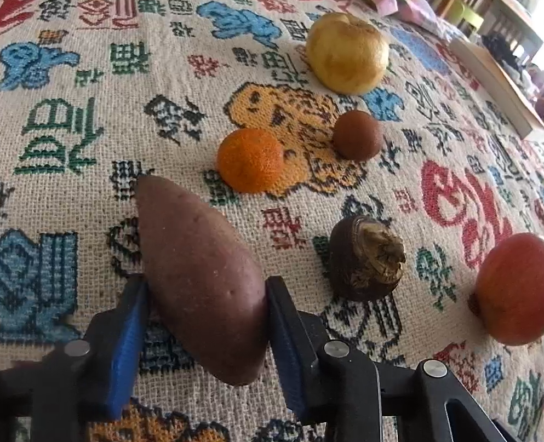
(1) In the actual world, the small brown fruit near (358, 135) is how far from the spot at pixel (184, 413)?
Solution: They're about 0.169 m apart.
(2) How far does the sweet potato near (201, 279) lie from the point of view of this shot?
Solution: Looks like 0.103 m.
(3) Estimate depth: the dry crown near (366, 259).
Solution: 0.145 m, roughly.
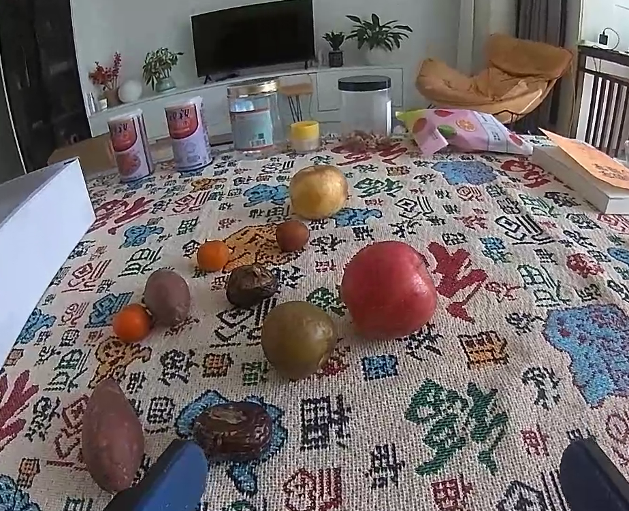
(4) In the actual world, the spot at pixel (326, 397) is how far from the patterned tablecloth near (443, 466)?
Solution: They're about 0.086 m apart.
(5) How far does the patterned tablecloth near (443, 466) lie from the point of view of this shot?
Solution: Looks like 0.199 m.
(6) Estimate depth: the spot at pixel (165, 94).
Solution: 2.831 m, roughly.
